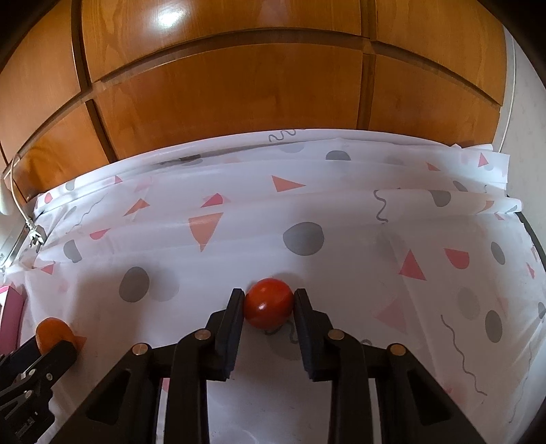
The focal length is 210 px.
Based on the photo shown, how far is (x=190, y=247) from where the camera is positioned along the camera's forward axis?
15.4cm

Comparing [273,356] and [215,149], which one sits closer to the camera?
[273,356]

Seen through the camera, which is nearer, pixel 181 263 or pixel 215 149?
pixel 181 263

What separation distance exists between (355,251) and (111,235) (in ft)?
0.66

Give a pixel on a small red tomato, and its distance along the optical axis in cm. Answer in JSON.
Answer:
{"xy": [269, 302], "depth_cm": 10.7}

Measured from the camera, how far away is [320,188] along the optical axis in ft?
0.64

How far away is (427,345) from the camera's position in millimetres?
97

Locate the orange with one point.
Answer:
(51, 331)

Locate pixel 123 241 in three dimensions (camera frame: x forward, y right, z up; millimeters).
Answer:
(150, -126, -2)

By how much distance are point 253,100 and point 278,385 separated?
0.29 m

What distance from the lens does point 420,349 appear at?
9.7 centimetres

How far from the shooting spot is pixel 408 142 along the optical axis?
0.24 metres

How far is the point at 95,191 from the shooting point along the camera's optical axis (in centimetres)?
23.9

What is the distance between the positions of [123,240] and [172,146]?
15.5 cm

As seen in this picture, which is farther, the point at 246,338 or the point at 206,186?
the point at 206,186

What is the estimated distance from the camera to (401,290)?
127 millimetres

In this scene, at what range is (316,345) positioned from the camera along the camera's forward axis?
74mm

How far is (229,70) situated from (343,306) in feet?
0.89

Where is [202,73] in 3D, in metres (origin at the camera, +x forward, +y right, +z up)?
(0.188, -0.081, 0.201)
